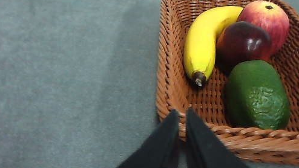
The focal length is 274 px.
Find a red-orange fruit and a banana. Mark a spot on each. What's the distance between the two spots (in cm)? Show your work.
Red-orange fruit: at (266, 18), depth ≈ 34.5 cm
Banana: at (203, 44), depth ≈ 31.2 cm
Difference across the image ≈ 8.7 cm
Depth difference = 34.5 − 31.2 = 3.3 cm
Straight-line distance = √(difference across the image² + depth difference²) = √(8.7² + 3.3²) = 9.3 cm
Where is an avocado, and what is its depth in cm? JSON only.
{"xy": [258, 96], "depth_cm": 24.1}
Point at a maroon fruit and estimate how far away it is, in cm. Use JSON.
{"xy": [242, 43], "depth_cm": 30.8}
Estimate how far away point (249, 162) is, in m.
0.248
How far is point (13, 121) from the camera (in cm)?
24.9
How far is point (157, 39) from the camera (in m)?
0.408
